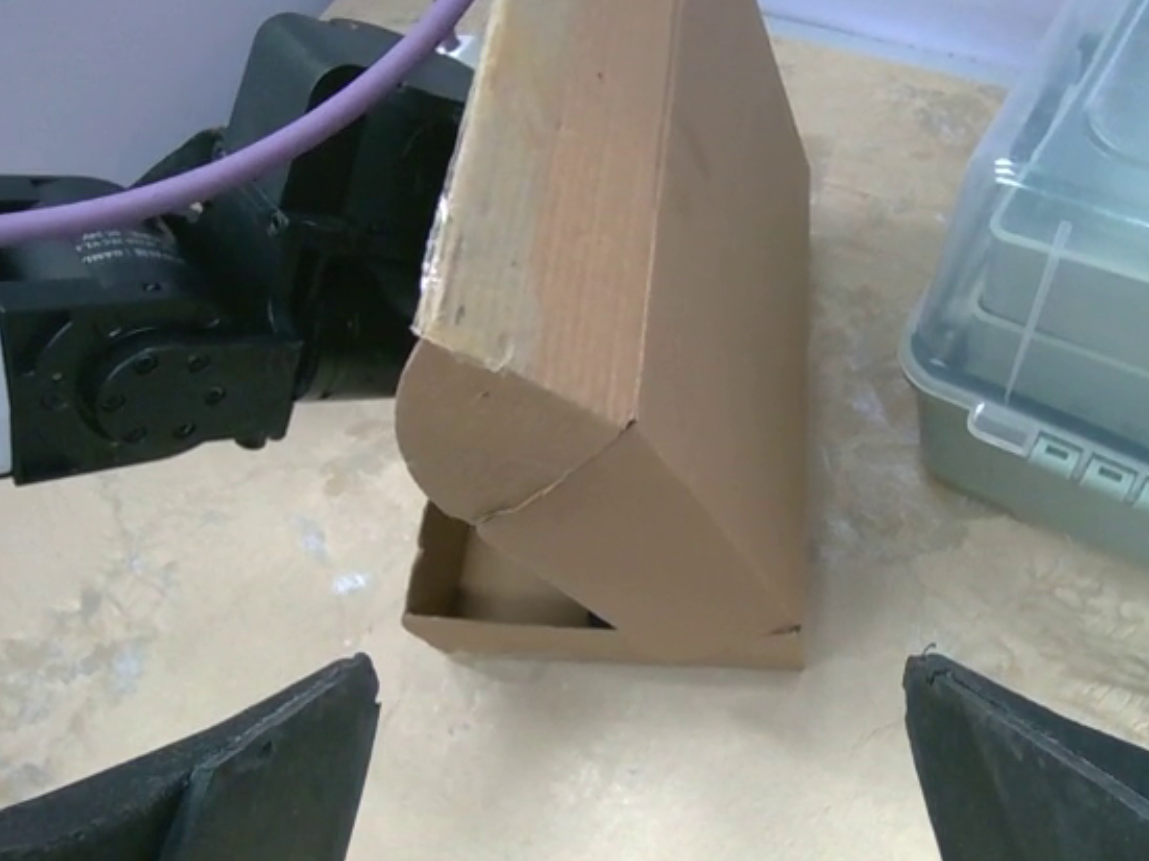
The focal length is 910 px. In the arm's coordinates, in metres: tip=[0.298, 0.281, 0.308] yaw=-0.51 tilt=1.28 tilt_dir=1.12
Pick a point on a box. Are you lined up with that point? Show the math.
Box: pixel (628, 294)
Spot straight below the gripper: (774, 836)
Gap right in the image ≈ -0.012 m
Gap up in the image ≈ 0.109 m
Image right, in the arm's axes = (cos(yaw), sin(yaw)) = (cos(-0.51), sin(-0.51)) = (0.873, -0.488)
Image up, in the arm's axes = (-sin(yaw), cos(yaw)) = (0.488, 0.873)
Move = gap right × image right + gap up × image up = -0.012 × (0.873, -0.488) + 0.109 × (0.488, 0.873) = (0.043, 0.101) m
New position = tip + move = (0.298, 0.281) + (0.043, 0.101) = (0.341, 0.382) m
Length of the move = √(0.043² + 0.101²) = 0.110 m
Lined up (within 0.02 m)? 0.110 ≥ 0.02, so no
